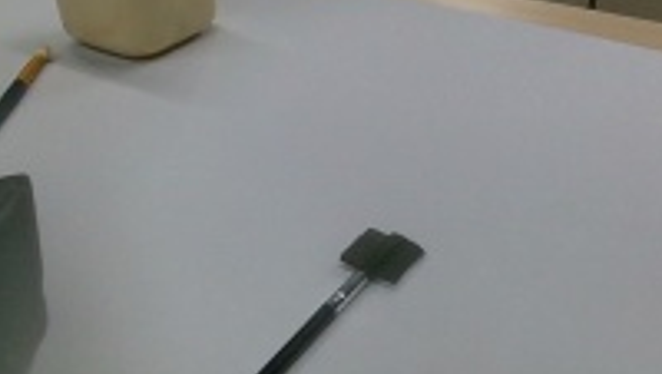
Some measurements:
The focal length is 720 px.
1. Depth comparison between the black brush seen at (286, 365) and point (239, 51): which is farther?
Point (239, 51).
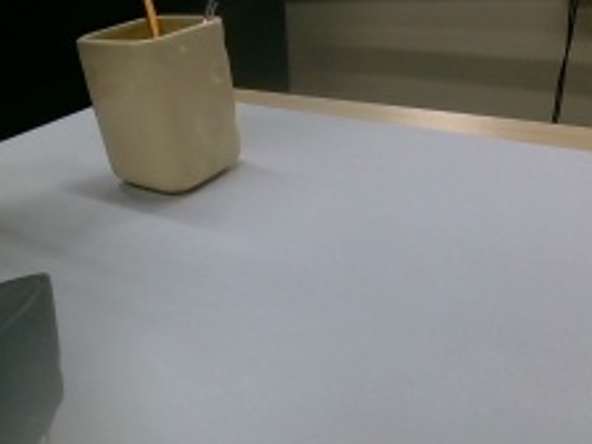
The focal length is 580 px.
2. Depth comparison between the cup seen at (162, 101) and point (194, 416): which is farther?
The cup seen at (162, 101).
